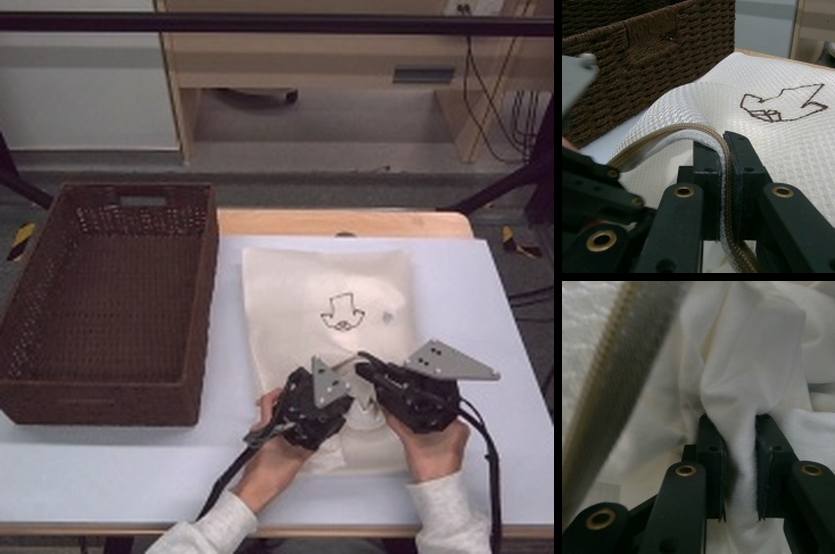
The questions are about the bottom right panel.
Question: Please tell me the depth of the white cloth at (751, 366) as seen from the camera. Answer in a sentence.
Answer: Seen from the camera, the white cloth at (751, 366) lies at a depth of 9.6 centimeters.

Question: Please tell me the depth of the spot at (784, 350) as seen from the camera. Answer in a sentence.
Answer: Seen from the camera, the spot at (784, 350) lies at a depth of 9.9 centimeters.

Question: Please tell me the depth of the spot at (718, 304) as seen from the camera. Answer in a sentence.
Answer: Seen from the camera, the spot at (718, 304) lies at a depth of 9.6 centimeters.

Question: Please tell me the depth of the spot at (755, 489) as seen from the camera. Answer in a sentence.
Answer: Seen from the camera, the spot at (755, 489) lies at a depth of 8.3 centimeters.

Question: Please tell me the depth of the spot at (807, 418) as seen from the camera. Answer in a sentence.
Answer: Seen from the camera, the spot at (807, 418) lies at a depth of 10.0 centimeters.

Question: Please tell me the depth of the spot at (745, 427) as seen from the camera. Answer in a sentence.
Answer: Seen from the camera, the spot at (745, 427) lies at a depth of 8.6 centimeters.

